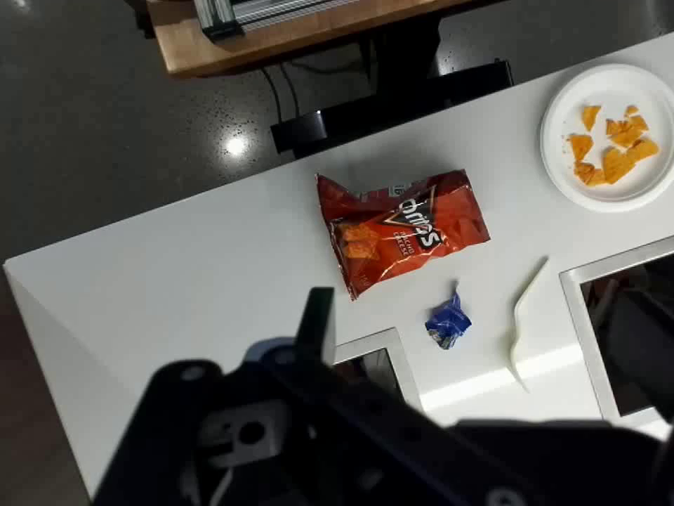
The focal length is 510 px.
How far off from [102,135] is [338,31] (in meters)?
1.100

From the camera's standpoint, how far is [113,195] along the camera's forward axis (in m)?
1.494

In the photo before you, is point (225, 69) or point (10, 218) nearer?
point (225, 69)

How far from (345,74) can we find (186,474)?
145.8cm

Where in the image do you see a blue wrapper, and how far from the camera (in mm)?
(448, 322), 539 mm

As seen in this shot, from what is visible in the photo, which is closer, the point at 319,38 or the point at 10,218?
the point at 319,38

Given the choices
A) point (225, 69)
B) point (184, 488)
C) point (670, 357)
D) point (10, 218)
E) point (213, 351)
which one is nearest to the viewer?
point (184, 488)

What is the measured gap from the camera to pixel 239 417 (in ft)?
0.356

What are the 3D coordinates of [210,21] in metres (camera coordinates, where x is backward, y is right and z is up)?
(-0.555, -0.131, 0.244)

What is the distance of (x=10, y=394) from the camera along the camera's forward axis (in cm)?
53.4

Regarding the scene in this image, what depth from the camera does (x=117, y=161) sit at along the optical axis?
1.486 meters

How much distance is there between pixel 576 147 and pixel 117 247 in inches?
19.60

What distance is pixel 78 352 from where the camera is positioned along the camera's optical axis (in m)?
0.582

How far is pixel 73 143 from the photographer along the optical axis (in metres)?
1.491

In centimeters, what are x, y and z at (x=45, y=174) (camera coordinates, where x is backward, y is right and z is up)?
(-150.4, -80.8, 21.9)

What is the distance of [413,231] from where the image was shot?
1.562 ft

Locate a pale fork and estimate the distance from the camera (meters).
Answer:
(520, 316), 0.540 meters

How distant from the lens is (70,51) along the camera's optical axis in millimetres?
1472

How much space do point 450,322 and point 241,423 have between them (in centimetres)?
45.5
